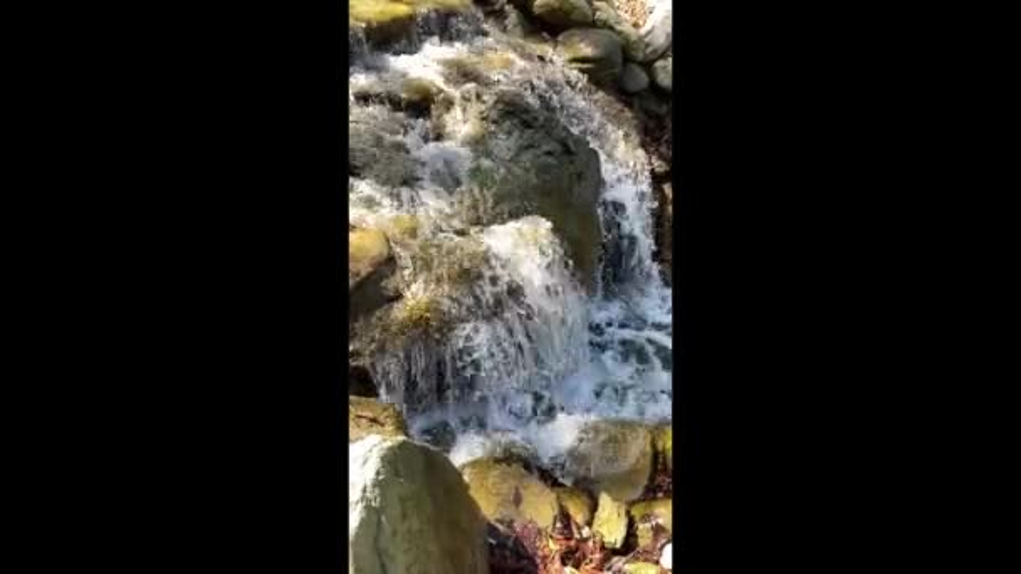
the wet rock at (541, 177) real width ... 1.3 ft.
